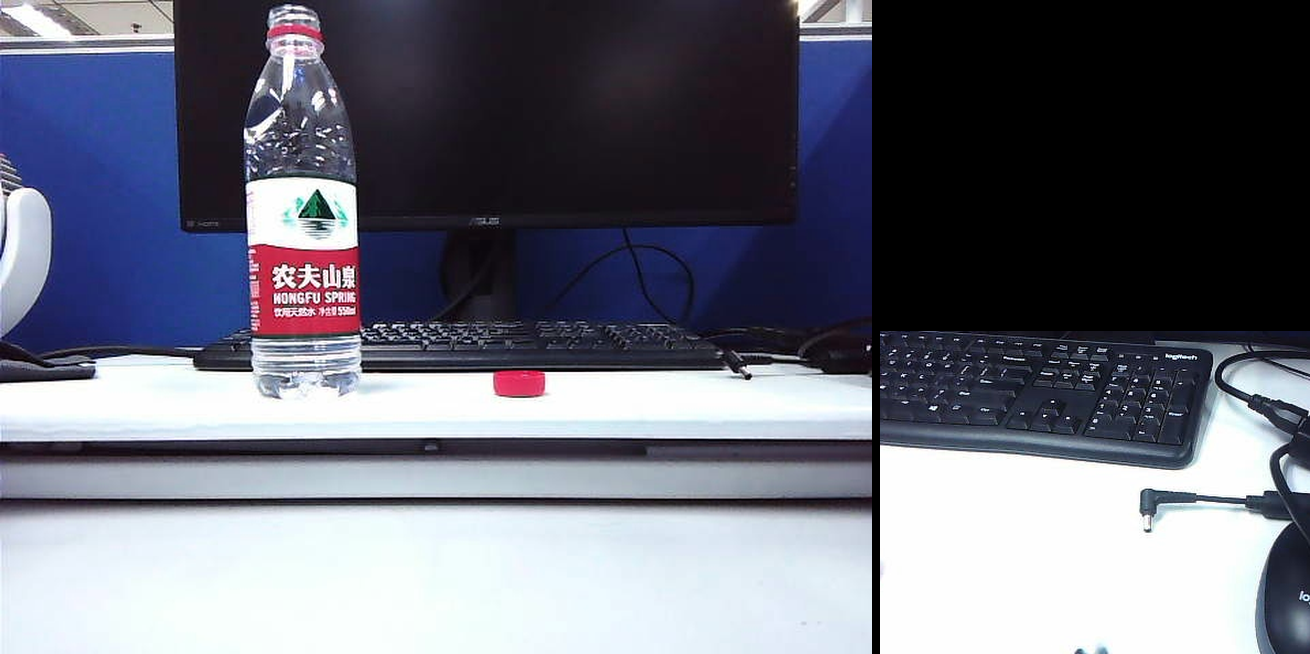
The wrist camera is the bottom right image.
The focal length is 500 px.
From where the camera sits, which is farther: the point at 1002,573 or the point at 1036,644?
the point at 1002,573

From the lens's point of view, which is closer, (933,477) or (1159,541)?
(1159,541)

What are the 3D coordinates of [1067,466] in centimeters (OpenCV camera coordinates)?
(-2.1, -2.0, 38.9)

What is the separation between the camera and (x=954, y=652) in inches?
10.66

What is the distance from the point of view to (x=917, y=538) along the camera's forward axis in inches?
13.34

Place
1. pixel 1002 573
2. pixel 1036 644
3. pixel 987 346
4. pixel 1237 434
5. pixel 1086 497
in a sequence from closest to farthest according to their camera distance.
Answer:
pixel 1036 644 → pixel 1002 573 → pixel 1086 497 → pixel 1237 434 → pixel 987 346

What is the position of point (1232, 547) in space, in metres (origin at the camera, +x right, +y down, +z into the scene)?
(0.086, 0.035, 0.311)

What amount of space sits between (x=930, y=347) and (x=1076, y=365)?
15.3cm

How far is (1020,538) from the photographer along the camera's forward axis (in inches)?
13.03

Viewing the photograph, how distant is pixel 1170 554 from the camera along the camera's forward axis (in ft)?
1.019

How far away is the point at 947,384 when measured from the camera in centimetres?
44.8

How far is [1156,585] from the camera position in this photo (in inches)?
11.54

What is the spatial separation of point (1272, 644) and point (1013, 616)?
0.448 feet

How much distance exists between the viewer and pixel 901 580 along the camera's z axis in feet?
1.022

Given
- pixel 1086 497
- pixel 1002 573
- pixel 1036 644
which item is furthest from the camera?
pixel 1086 497

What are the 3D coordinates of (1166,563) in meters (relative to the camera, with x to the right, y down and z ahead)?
(0.043, 0.043, 0.305)

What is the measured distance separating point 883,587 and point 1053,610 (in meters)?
0.102

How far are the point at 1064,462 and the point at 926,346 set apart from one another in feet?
0.714

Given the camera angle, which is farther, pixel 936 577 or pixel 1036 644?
pixel 936 577

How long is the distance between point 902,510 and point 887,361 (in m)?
0.197

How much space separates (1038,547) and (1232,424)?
20.3cm

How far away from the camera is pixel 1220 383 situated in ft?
1.475

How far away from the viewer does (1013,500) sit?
36.3 centimetres
